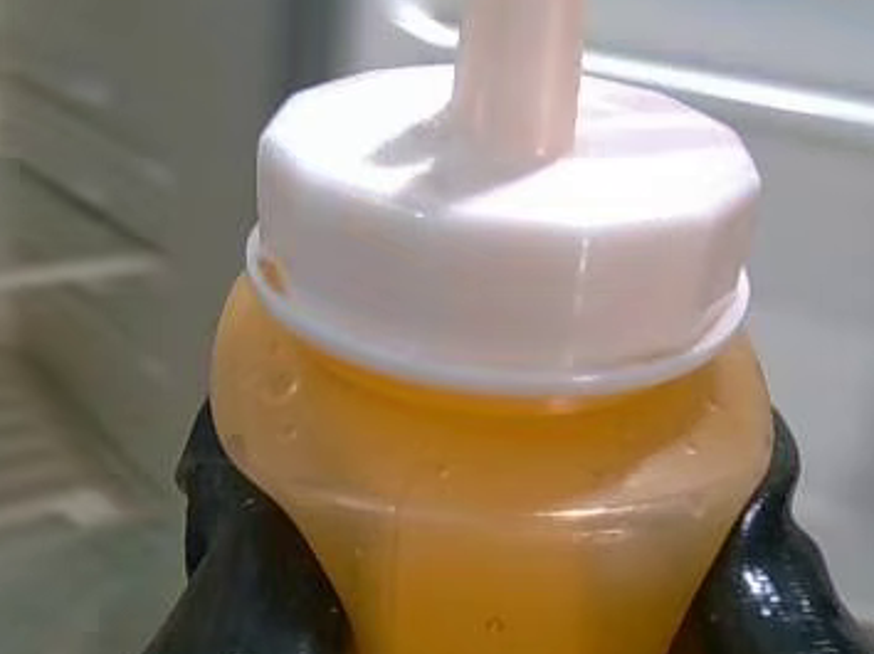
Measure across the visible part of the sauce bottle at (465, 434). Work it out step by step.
Real size ≈ 3.8 cm
Endpoints: (220, 434), (769, 434)
Apparent size = 769 - 220 = 549 px
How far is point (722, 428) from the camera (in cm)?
6.7
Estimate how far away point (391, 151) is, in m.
0.062
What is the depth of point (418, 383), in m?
0.061
